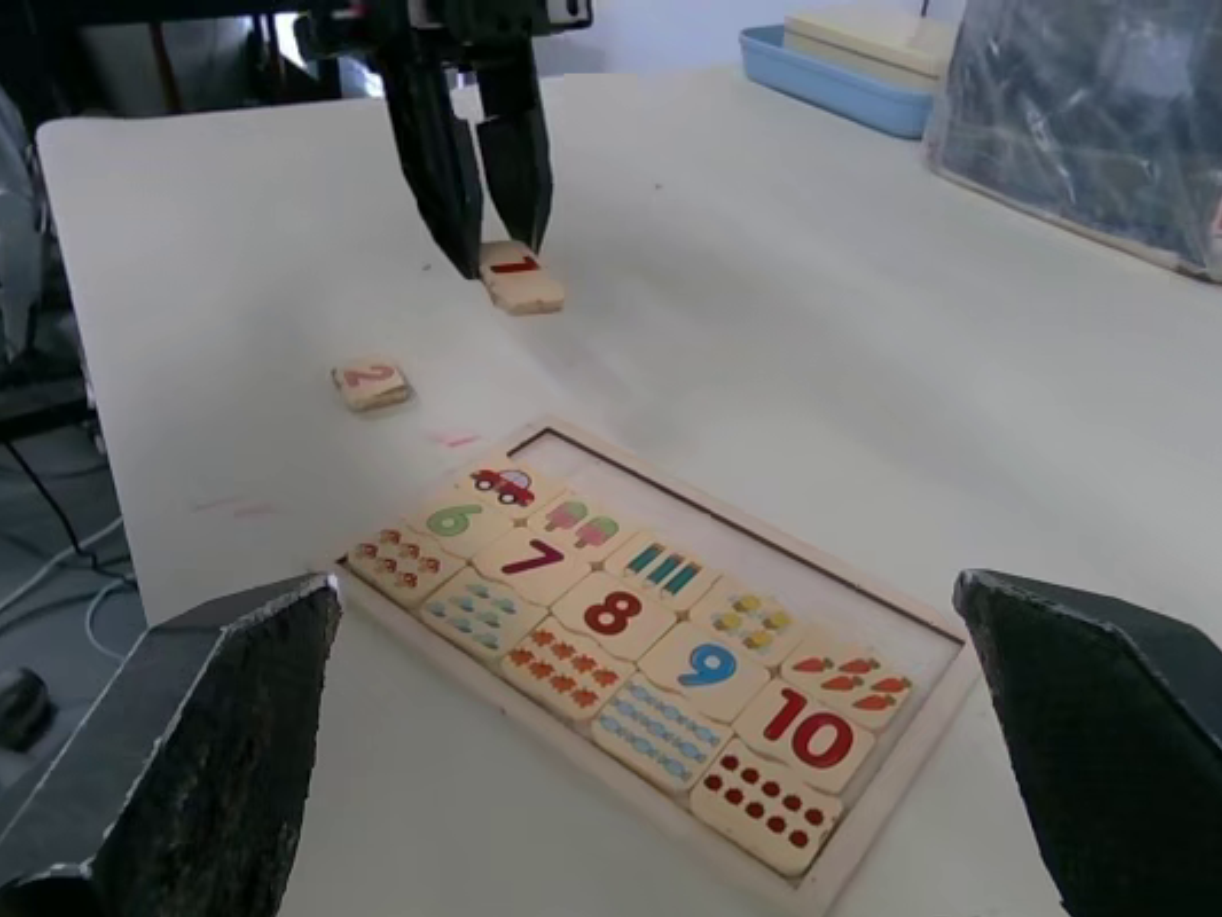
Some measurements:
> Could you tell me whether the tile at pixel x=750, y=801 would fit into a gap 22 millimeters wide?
No
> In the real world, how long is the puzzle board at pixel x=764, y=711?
Approximately 193 millimeters
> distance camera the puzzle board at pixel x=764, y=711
Approximately 265 millimeters
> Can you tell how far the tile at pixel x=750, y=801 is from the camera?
Approximately 242 millimeters
